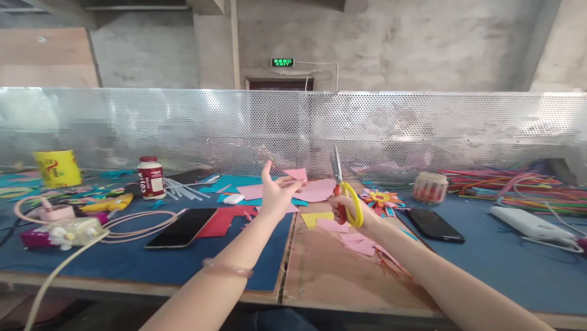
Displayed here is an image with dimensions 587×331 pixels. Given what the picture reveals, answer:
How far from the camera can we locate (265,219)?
30.4 centimetres

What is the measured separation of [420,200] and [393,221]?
203 mm

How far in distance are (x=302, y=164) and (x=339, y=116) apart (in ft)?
1.037

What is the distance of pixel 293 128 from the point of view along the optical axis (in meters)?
0.773

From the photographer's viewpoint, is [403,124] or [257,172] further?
[257,172]

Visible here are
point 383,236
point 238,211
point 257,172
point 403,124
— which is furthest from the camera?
point 257,172

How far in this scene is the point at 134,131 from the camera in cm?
108.6

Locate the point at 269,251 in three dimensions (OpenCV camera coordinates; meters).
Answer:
(-0.042, 0.201, 0.329)

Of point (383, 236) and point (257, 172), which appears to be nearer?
point (383, 236)

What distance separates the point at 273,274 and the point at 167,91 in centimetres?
121.1

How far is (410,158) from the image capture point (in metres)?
0.790

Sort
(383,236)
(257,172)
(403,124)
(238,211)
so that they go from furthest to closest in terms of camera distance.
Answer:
(257,172)
(403,124)
(238,211)
(383,236)

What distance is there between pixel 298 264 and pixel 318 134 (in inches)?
23.84

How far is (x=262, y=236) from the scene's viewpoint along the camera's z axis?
11.52 inches

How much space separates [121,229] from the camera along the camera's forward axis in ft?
1.321

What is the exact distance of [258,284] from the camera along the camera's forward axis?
0.847ft

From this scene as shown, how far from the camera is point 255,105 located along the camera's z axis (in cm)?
83.7

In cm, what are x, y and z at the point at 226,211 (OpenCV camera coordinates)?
(-17.3, 15.8, 48.1)

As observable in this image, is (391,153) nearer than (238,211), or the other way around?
(238,211)

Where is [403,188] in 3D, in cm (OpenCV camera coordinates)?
(44.1, 12.4, 71.8)

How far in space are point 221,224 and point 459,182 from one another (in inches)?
33.67

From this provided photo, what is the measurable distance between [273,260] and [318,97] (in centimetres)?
71.1

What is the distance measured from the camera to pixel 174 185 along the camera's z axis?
69.8 cm
